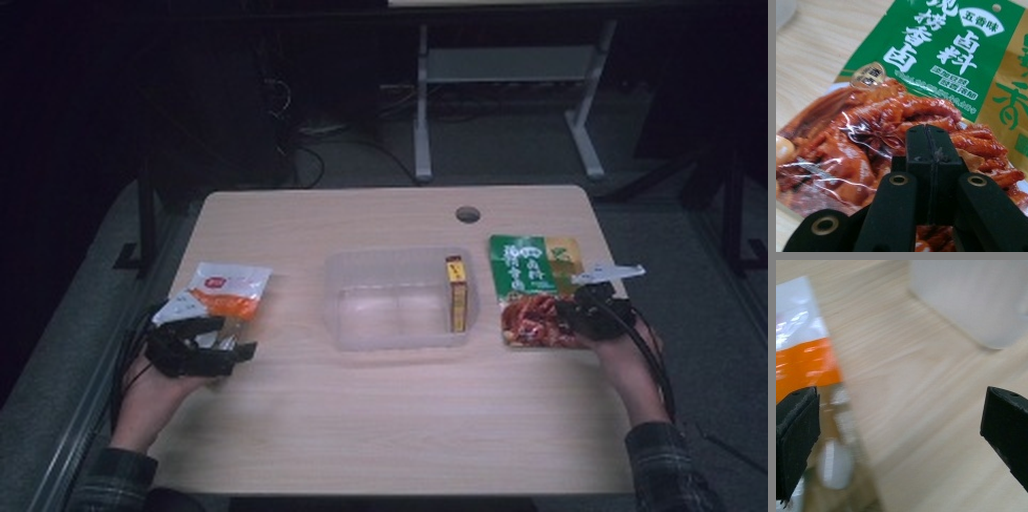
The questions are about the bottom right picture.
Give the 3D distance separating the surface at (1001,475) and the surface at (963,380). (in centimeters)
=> The surface at (963,380) lies at a distance from the surface at (1001,475) of about 8.1cm.
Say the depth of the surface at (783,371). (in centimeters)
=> The distance from the camera to the surface at (783,371) is 14.5cm.
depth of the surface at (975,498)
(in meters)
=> The surface at (975,498) has a depth from the camera of 0.158m.
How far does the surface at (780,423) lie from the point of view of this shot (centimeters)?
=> The distance between the lens and the surface at (780,423) is 6.4cm.
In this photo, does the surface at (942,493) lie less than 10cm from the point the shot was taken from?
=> Nope
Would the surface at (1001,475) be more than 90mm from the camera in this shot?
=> Yep
